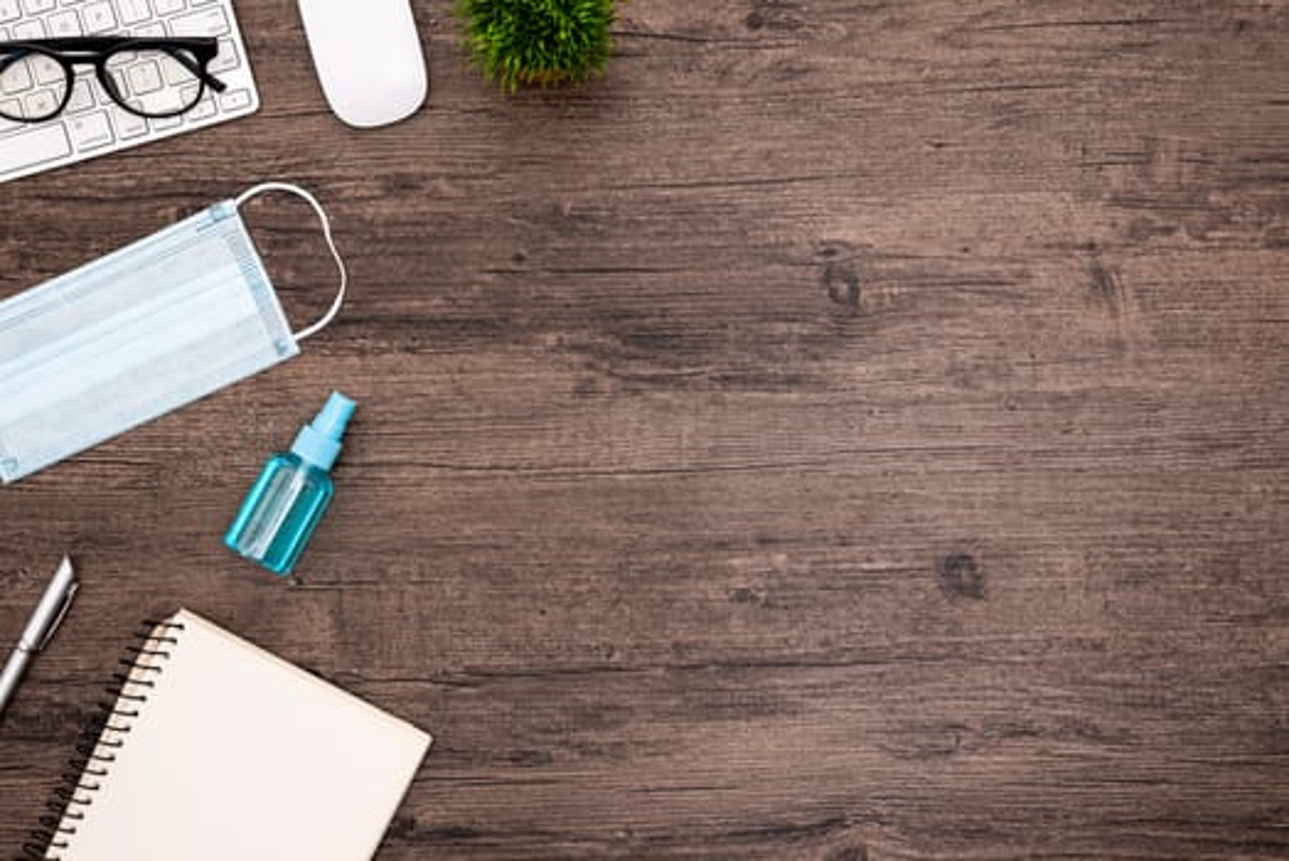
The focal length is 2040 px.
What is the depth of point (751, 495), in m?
1.15
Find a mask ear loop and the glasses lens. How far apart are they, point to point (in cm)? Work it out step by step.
Mask ear loop: pixel (325, 234), depth ≈ 113.2 cm
Glasses lens: pixel (156, 79), depth ≈ 111.6 cm
Gap across the image ≈ 12.3 cm
Depth gap = 113.2 - 111.6 = 1.6 cm
Total distance = √(gap across the image² + depth gap²) = √(12.3² + 1.6²) = 12.4 cm
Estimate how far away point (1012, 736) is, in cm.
116.0
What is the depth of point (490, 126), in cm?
113.5
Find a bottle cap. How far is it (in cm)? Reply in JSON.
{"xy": [325, 434], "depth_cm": 111.3}
